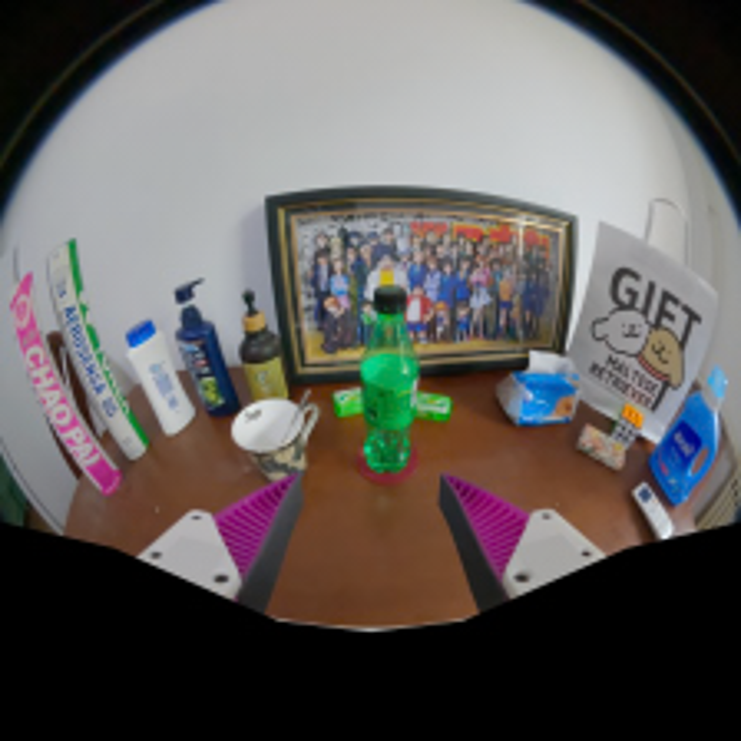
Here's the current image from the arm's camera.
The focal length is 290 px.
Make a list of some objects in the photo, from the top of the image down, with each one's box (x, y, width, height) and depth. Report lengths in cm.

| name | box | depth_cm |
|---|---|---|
| framed group photo | [265, 189, 311, 195] | 50.0 |
| dark blue pump bottle | [175, 278, 66, 139] | 38.8 |
| green plastic bottle | [361, 284, 59, 189] | 28.1 |
| olive pump bottle | [238, 291, 50, 109] | 42.9 |
| white bottle blue cap | [126, 321, 29, 26] | 33.7 |
| blue tissue pack | [496, 370, 83, 57] | 42.0 |
| white patterned mug | [232, 397, 89, 86] | 38.2 |

